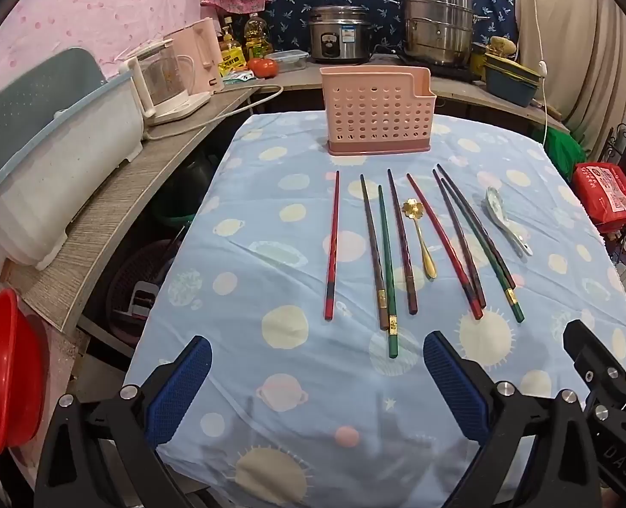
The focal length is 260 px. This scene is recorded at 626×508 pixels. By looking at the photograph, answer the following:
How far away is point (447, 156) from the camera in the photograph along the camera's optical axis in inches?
15.74

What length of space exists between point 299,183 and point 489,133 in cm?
47.2

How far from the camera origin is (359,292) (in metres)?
0.259

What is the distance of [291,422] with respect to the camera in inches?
7.29

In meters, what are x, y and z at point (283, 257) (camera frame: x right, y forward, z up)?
(-0.033, 0.297, -0.004)

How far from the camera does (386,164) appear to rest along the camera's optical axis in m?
0.397

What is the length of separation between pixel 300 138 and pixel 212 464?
20.60 inches

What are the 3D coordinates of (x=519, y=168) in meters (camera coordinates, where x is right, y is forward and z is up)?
(0.398, 0.370, 0.167)

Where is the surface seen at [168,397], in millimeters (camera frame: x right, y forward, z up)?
(-49, 69, -48)

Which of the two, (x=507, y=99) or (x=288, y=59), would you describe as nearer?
(x=507, y=99)

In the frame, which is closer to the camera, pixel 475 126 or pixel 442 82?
pixel 475 126

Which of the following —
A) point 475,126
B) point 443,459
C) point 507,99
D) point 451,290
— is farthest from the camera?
point 507,99

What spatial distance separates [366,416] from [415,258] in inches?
6.84

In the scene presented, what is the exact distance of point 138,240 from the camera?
0.629 meters

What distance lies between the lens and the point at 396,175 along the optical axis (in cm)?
37.4

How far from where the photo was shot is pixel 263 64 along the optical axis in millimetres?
724

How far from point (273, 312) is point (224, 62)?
3.171ft

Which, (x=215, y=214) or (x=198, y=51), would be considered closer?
(x=215, y=214)

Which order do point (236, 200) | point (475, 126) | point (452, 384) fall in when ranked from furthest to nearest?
point (475, 126), point (236, 200), point (452, 384)

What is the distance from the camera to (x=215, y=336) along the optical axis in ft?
0.798

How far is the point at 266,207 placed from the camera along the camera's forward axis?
357 mm

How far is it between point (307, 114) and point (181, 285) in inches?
19.23

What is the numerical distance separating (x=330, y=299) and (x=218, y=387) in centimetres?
13.7
